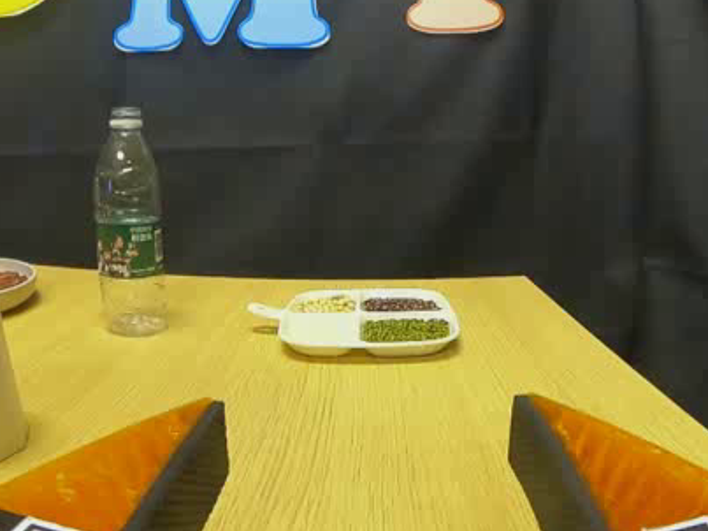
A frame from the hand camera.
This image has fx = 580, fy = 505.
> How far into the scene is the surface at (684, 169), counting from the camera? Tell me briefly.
0.699 metres.
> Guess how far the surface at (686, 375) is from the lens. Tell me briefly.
The surface at (686, 375) sits about 0.730 metres away.
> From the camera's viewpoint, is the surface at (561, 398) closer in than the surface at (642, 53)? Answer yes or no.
yes
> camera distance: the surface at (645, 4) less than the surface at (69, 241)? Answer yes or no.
yes
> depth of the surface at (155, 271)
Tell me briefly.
Approximately 0.512 metres.
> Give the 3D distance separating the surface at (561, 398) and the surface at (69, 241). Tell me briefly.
Just about 0.778 metres.
